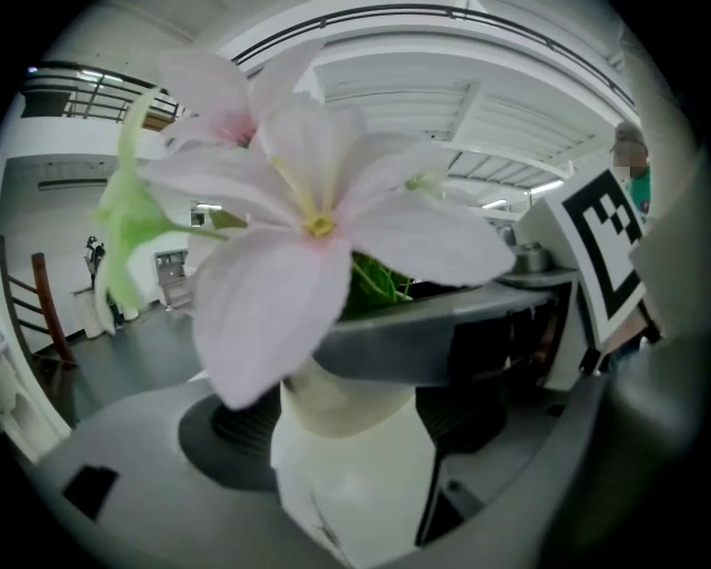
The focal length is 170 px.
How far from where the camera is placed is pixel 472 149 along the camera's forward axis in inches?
29.36
